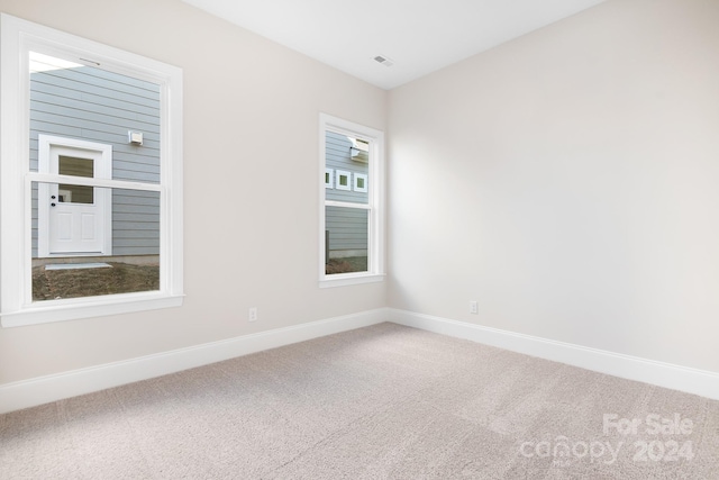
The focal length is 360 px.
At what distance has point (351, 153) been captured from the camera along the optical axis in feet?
14.0

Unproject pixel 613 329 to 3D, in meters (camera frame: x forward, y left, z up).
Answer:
(2.78, -1.99, -0.70)

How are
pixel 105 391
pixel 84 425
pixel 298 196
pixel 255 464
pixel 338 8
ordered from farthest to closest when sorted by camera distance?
pixel 298 196, pixel 338 8, pixel 105 391, pixel 84 425, pixel 255 464

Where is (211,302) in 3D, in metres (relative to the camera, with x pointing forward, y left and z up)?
(3.02, 1.25, -0.53)

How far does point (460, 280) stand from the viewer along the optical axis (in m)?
3.77

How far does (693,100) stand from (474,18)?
1701mm

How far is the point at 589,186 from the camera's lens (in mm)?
2883

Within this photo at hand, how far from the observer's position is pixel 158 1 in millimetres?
2691

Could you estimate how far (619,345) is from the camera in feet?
9.00

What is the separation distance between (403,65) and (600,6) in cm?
176

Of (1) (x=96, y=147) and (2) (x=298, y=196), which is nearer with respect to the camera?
(1) (x=96, y=147)

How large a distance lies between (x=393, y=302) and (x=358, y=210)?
1233 millimetres

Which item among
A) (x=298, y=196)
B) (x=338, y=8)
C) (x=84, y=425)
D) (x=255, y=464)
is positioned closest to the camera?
(x=255, y=464)

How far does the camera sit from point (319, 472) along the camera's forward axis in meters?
1.62

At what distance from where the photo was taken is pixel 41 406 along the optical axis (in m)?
2.23

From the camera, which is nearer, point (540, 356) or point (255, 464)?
point (255, 464)

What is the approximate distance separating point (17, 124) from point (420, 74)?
3560mm

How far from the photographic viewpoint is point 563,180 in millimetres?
3029

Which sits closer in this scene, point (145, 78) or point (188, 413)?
point (188, 413)

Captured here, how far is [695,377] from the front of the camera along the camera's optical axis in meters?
2.43

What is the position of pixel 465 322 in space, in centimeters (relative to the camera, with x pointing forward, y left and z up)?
(373, -111, -86)

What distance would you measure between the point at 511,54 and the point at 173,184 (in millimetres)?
3223

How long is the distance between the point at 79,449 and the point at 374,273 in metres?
3.16
